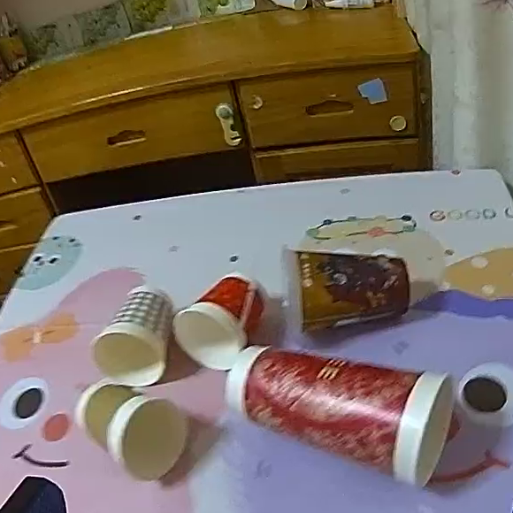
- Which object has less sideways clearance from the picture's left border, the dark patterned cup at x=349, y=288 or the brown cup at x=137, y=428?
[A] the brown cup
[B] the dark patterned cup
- A
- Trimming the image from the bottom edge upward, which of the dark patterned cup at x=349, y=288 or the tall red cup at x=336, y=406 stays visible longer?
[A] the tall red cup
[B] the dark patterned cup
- B
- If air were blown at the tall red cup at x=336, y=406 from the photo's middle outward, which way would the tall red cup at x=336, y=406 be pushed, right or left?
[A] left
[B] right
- B
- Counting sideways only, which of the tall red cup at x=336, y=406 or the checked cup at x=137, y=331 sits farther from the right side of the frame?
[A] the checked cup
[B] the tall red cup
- A
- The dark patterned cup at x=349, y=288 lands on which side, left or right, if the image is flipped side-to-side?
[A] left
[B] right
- A
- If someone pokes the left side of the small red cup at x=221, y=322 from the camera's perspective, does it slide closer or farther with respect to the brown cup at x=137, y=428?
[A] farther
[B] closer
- A
